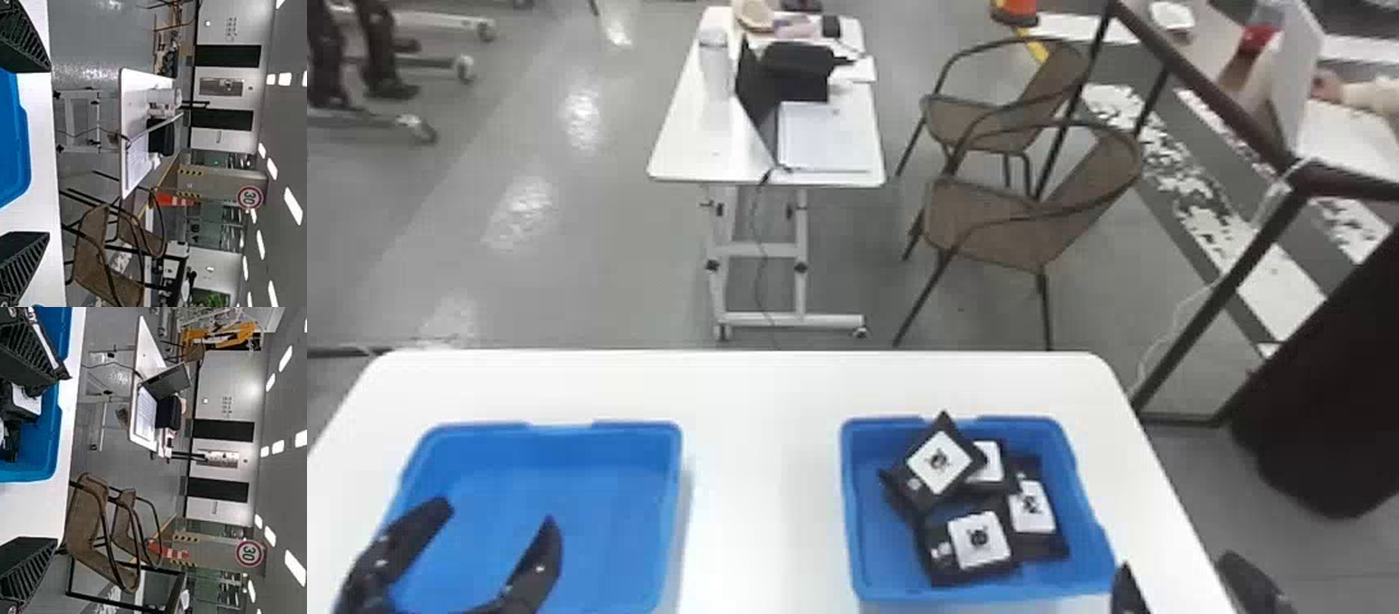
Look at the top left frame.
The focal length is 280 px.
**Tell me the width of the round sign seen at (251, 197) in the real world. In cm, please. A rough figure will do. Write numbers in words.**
Forty-seven centimetres

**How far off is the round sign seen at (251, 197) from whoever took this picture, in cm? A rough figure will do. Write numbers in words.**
Five hundred centimetres

